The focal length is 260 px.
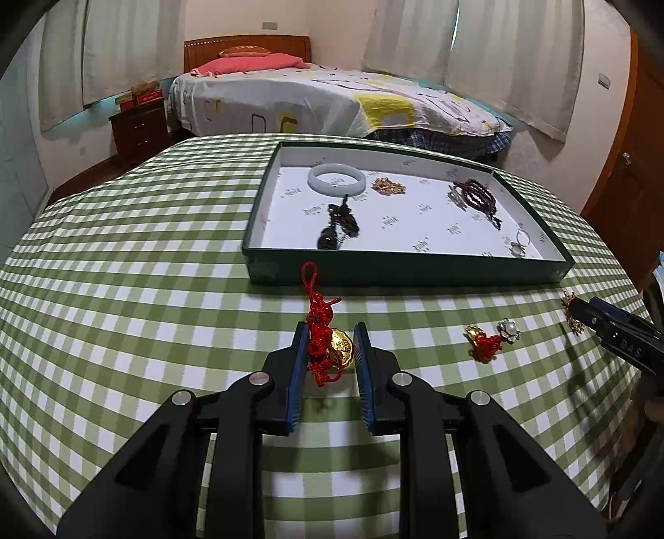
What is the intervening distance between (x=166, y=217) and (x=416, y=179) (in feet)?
1.031

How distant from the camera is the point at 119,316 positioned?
0.462 feet

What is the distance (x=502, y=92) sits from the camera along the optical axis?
40.64 inches

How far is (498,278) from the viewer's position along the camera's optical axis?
190 mm

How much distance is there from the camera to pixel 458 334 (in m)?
0.162

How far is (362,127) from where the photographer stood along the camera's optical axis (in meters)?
0.480

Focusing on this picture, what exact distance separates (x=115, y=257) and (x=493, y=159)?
1.937m

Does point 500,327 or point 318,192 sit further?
point 318,192

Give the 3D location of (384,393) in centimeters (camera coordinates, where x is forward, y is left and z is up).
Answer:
(7.2, -1.6, -4.0)

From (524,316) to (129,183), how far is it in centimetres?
50.6

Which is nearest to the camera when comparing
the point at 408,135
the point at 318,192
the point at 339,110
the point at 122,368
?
the point at 122,368

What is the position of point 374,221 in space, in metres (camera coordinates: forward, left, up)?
(0.242, -0.041, 0.044)

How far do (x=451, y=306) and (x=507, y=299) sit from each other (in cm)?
6.6

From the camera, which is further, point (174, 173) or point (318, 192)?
point (174, 173)

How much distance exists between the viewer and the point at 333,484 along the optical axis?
9.2cm

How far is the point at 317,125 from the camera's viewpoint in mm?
559

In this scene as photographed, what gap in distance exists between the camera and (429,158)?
318mm

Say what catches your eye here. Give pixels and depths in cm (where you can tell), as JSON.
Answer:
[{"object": "ring", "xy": [520, 243]}, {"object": "green tray", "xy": [407, 271], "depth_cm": 17.3}, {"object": "white bangle", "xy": [336, 178]}, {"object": "dark bead charm", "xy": [328, 240], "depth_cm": 19.5}, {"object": "dark bead bracelet", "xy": [477, 197]}, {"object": "gold coin", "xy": [342, 348], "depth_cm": 11.8}]
